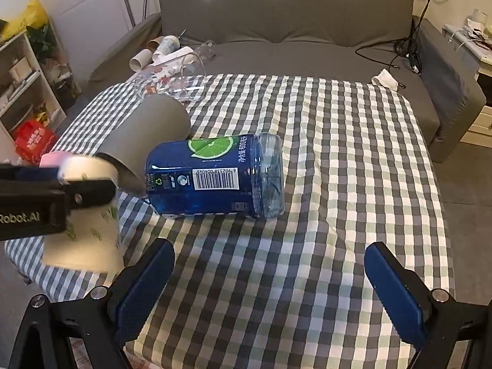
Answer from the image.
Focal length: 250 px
Q: I'm wondering whether the blue bottle is less wide than 20 mm.
A: no
Q: Camera distance of the blue bottle? In millimeters, please. Answer in a sentence.
A: It's about 173 mm away.
Q: depth of the plaid cloth at [267, 307]
In millimeters, please. Answer in a sentence.
A: Its depth is about 168 mm.
